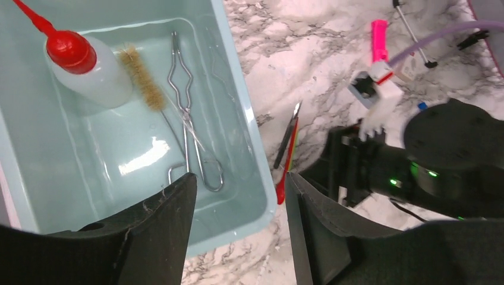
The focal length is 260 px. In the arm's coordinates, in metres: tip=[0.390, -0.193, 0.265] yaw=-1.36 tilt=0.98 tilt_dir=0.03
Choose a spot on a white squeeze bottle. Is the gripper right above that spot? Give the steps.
White squeeze bottle: pixel (88, 70)
Spot straight below the gripper: (203, 171)
Offset right in the picture: about -0.122 m
Offset up in the picture: about 0.099 m
Picture right, in the arm's axes = (cos(yaw), sin(yaw)) = (cos(-1.36), sin(-1.36)) = (0.209, -0.978)
Picture up, in the arm's axes = (-sin(yaw), cos(yaw)) = (0.978, 0.209)
Move = offset right * picture right + offset up * picture up = -0.122 * (0.209, -0.978) + 0.099 * (0.978, 0.209) = (0.071, 0.140) m
Goal = tip + move = (0.390, -0.193) + (0.071, 0.140) = (0.461, -0.053) m
Length of the move = sqrt(0.071^2 + 0.140^2) = 0.157 m
Lined up (within 0.02 m)? 0.157 >= 0.02, so no
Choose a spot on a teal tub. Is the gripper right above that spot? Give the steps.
Teal tub: pixel (88, 155)
Spot straight below the gripper: (203, 171)
Offset right in the picture: about -0.148 m
Offset up in the picture: about 0.020 m
Picture right, in the arm's axes = (cos(yaw), sin(yaw)) = (cos(-1.36), sin(-1.36)) = (0.209, -0.978)
Picture up, in the arm's axes = (-sin(yaw), cos(yaw)) = (0.978, 0.209)
Move = offset right * picture right + offset up * picture up = -0.148 * (0.209, -0.978) + 0.020 * (0.978, 0.209) = (-0.011, 0.149) m
Goal = tip + move = (0.390, -0.193) + (-0.011, 0.149) = (0.379, -0.044) m
Length of the move = sqrt((-0.011)^2 + 0.149^2) = 0.149 m
Lined up (within 0.02 m)? 0.149 >= 0.02, so no
